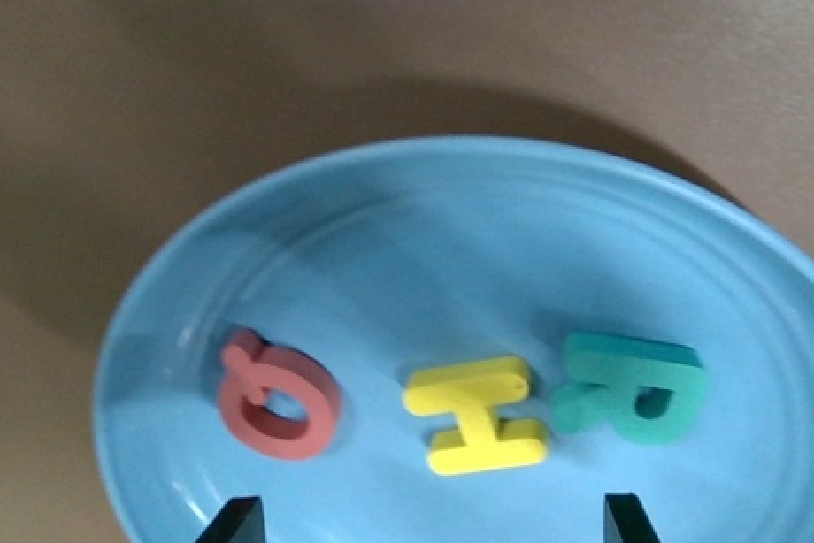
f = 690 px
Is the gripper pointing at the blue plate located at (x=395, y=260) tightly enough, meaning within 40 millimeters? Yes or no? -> No
